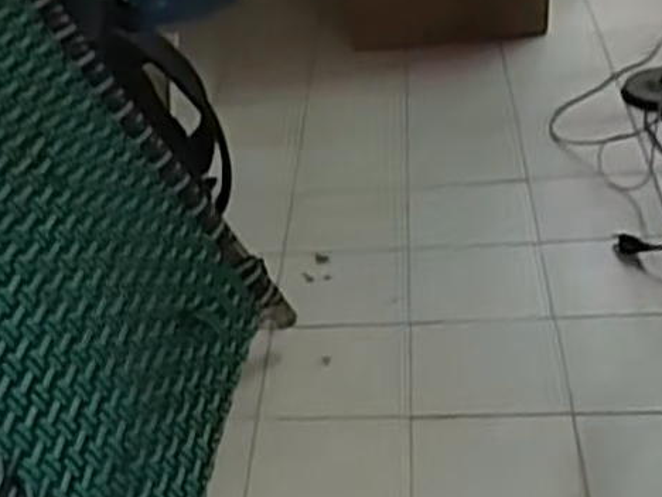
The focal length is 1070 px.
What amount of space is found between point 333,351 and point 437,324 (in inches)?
6.49

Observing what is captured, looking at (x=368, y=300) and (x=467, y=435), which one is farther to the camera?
(x=368, y=300)

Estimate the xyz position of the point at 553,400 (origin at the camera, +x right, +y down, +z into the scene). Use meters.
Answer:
(0.293, 0.203, 1.456)

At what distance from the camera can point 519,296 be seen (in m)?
1.678

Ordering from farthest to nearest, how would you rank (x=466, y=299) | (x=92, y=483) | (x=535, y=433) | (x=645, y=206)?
1. (x=645, y=206)
2. (x=466, y=299)
3. (x=535, y=433)
4. (x=92, y=483)

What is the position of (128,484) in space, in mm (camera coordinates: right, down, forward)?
(-206, 241, 1060)

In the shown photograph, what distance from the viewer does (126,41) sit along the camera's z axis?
172.9 centimetres

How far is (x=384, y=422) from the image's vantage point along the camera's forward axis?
4.732 ft

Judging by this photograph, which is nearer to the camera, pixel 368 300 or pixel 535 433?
pixel 535 433

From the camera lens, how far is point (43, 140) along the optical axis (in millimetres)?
1184

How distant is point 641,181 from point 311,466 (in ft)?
2.996

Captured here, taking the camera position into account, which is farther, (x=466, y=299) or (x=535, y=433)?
(x=466, y=299)

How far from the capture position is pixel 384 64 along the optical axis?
2741mm

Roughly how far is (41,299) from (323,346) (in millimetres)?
623

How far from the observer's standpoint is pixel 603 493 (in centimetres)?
130.1

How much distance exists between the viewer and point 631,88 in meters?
2.381

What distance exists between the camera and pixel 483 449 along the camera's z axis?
4.545 ft

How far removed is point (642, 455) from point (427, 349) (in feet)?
1.130

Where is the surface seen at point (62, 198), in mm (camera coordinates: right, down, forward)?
(-299, -55, 1168)

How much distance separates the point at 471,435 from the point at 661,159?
772mm

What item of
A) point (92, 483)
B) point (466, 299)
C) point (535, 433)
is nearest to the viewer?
point (92, 483)

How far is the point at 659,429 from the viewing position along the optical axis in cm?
141.8

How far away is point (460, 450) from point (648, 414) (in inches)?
10.06
